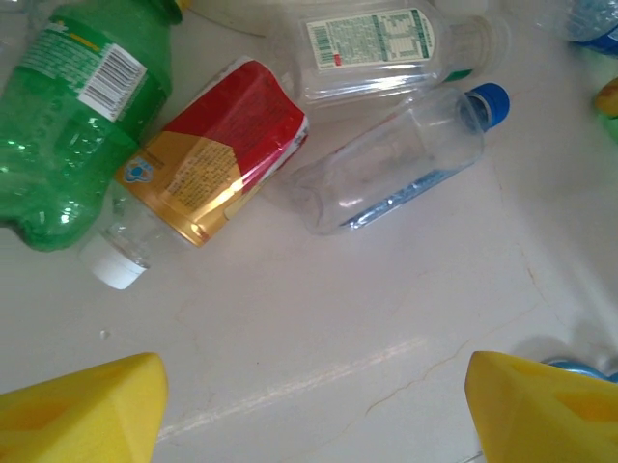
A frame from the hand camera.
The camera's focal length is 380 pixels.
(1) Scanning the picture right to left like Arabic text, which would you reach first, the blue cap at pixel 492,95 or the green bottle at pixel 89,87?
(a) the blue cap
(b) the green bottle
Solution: (a) the blue cap
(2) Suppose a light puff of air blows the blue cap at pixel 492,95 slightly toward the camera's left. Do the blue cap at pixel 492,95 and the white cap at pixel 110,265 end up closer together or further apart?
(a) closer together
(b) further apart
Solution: (a) closer together
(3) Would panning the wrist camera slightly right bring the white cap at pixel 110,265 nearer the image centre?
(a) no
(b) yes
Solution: (a) no
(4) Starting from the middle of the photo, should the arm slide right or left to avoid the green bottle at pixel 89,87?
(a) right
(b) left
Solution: (a) right
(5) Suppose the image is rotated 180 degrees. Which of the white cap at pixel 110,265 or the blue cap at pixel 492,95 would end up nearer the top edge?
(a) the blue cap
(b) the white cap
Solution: (b) the white cap
